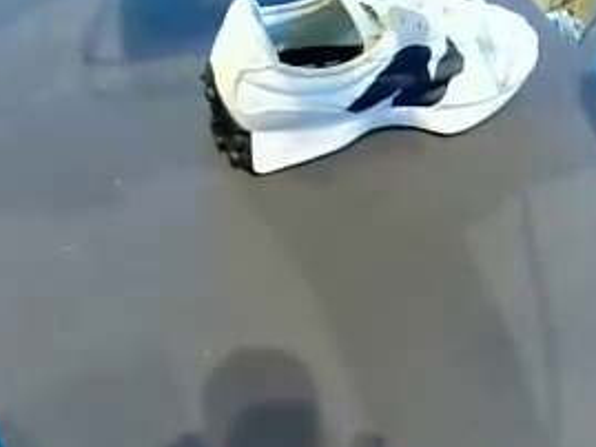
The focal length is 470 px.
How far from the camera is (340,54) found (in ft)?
1.115

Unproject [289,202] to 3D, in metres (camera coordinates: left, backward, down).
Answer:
(0.006, -0.333, -0.015)

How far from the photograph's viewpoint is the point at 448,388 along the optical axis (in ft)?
0.920

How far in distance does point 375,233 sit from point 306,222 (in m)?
0.048

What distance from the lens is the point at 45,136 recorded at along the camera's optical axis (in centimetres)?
35.4

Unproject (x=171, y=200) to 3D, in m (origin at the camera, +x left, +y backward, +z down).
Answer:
(0.091, -0.330, -0.019)

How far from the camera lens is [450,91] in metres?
0.335

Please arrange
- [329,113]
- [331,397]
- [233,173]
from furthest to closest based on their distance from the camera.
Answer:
[233,173], [329,113], [331,397]

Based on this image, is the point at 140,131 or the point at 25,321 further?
the point at 140,131

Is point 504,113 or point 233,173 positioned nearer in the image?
point 233,173

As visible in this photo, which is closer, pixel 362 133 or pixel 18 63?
pixel 362 133

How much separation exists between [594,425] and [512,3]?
454 millimetres

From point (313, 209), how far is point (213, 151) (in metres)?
0.089

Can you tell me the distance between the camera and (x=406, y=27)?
11.02 inches

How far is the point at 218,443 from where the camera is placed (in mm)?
261

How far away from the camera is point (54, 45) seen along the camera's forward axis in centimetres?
40.2

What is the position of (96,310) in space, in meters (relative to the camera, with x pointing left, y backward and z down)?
(0.137, -0.293, 0.054)

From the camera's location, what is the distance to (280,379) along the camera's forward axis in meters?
0.280

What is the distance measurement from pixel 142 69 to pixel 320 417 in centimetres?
32.0

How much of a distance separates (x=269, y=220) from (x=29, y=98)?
261mm

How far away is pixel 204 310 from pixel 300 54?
0.196 m

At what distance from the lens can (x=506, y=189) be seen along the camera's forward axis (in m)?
0.349

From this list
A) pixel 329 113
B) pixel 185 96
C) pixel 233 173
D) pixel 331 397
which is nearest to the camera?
pixel 331 397
